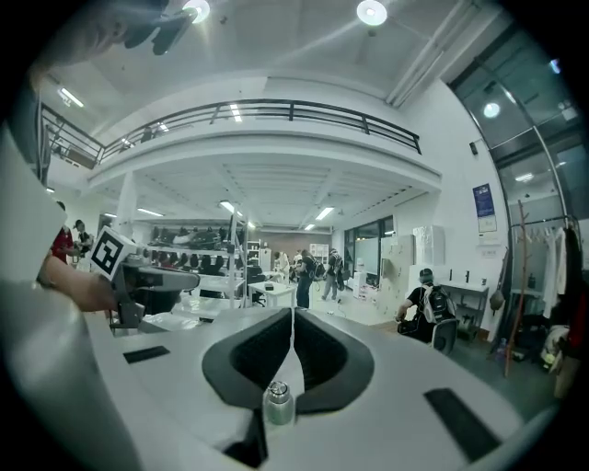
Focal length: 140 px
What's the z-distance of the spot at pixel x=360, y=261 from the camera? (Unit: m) 4.51
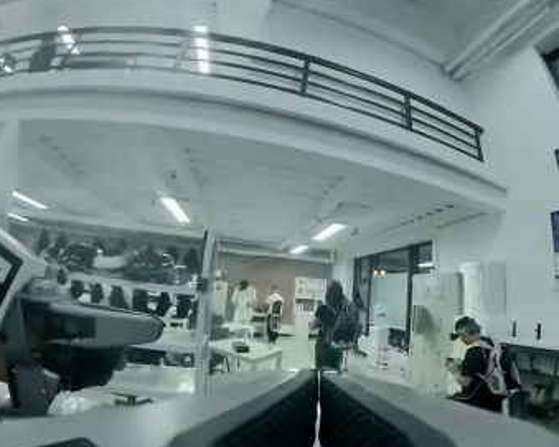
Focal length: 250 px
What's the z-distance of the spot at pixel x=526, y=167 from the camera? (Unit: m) 2.24
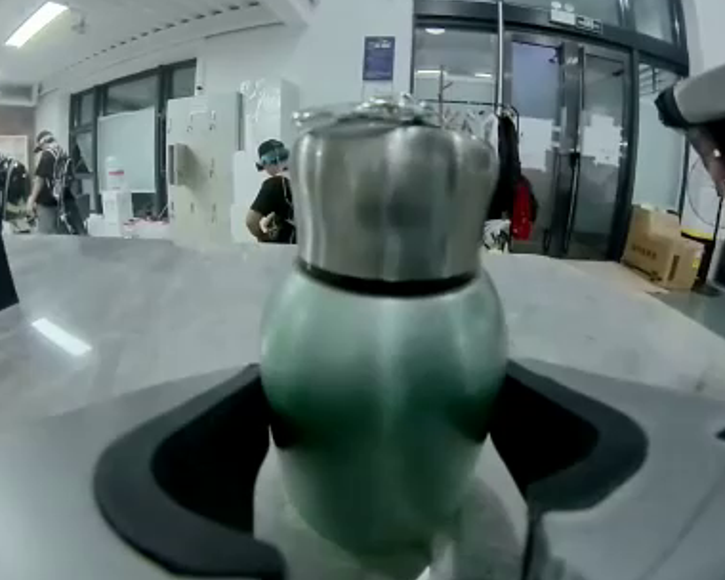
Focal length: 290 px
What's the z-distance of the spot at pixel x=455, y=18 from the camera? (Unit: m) 2.10
